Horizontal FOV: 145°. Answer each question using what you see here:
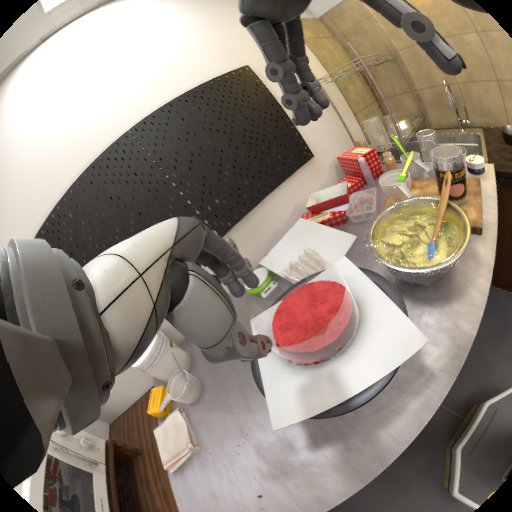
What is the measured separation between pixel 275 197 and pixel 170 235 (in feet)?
2.647

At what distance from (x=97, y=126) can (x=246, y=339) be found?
859 mm

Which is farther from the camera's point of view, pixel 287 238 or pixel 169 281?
pixel 287 238

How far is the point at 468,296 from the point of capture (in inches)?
9.71

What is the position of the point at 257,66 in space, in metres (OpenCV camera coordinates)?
(0.007, -0.894, 0.659)

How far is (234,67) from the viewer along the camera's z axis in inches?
24.50

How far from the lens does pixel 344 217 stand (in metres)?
0.684

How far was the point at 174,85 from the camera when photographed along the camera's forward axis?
0.553m

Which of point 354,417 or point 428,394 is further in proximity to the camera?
point 354,417

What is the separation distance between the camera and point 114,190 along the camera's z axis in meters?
0.561

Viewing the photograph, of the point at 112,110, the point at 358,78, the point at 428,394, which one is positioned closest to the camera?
the point at 428,394

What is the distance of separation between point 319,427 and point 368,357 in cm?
20.0

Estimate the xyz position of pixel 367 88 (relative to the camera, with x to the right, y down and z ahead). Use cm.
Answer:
(82.1, -123.3, 96.6)

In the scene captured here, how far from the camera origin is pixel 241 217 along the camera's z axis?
0.791 m

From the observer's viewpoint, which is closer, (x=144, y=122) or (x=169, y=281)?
(x=169, y=281)

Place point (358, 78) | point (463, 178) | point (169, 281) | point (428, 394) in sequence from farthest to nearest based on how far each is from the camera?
point (358, 78), point (463, 178), point (428, 394), point (169, 281)

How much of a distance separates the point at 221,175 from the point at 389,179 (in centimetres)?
64.3

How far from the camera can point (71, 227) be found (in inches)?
20.05

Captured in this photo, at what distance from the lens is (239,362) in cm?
53.1

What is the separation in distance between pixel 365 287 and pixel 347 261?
0.273 ft

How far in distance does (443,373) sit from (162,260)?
1.438 ft

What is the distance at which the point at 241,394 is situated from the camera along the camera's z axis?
440 millimetres

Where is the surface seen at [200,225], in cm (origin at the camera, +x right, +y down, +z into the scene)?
(-3.6, -2.0, 12.7)
